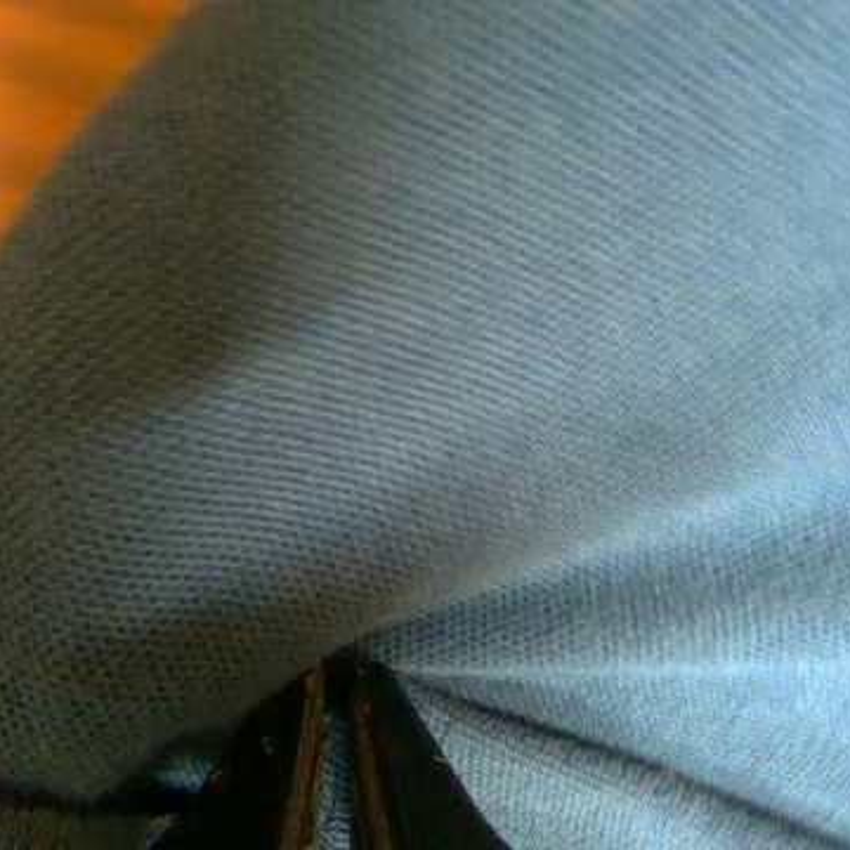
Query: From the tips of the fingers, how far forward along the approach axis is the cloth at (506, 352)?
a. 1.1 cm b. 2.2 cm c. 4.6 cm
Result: a. 1.1 cm
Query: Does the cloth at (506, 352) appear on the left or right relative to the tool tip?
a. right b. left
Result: a. right
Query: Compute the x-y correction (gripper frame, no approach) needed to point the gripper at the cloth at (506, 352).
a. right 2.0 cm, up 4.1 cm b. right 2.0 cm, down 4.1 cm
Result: a. right 2.0 cm, up 4.1 cm
